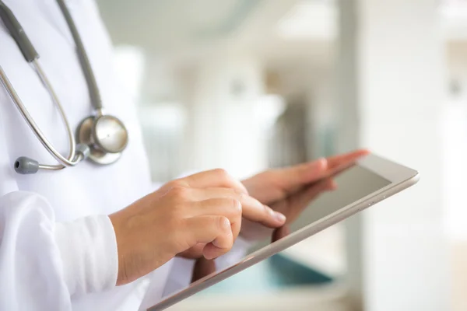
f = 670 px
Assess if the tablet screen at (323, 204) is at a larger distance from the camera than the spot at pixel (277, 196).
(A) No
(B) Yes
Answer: A
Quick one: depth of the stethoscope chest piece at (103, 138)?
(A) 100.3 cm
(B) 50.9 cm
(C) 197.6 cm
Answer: B
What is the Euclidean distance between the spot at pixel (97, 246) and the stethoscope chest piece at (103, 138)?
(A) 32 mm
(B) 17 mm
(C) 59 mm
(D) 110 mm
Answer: D
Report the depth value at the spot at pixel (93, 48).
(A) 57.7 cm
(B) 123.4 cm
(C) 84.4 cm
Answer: A
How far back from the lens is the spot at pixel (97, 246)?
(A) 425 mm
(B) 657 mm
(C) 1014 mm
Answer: A
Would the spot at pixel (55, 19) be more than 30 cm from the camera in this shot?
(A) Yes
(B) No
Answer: A
